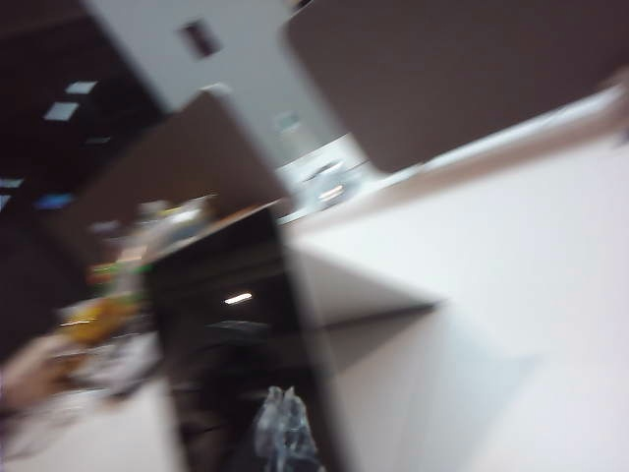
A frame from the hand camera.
need distance the spot at pixel x=208, y=134 to the spot at pixel x=425, y=80
[inches] Just the number.
18.4
What's the range from the camera to the spot at pixel x=173, y=125 in inches? Just the number.
37.6
is the spot at pixel x=556, y=124 behind the spot at pixel x=208, y=134 depth-wise
no
how much behind the spot at pixel x=543, y=447 is the spot at pixel x=605, y=174
[inches] Just the number.
7.7
Given 40 in, is the spot at pixel x=425, y=80 nearer the camera than that?
yes
How far is the spot at pixel x=543, y=196 from where the picture was taken in inches? Just the number.
19.6
How far is the spot at pixel x=543, y=196 away from the spot at pixel x=605, y=174 in inches? Just the number.
2.5
Using depth, how far is the spot at pixel x=556, y=124 from the spot at pixel x=543, y=447 in inches? Just the number.
20.1
